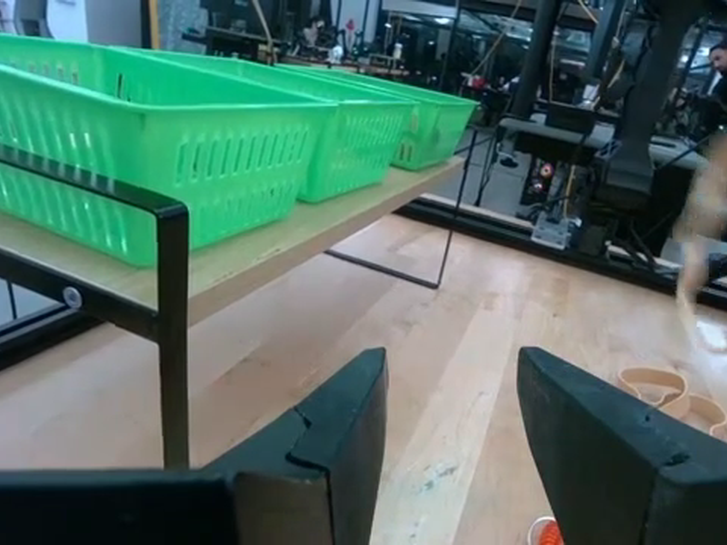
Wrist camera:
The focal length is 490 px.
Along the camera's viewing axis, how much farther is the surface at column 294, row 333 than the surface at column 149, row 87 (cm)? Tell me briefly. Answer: Looks like 14.9 cm.
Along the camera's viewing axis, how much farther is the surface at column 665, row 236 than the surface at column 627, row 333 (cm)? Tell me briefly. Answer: Looks like 44.6 cm.
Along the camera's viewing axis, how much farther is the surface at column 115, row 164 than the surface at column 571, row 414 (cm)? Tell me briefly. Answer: Looks like 7.9 cm.
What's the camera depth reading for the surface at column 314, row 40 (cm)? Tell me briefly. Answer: The depth is 361.4 cm.
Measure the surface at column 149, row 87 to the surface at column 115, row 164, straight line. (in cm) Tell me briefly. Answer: approx 13.6 cm
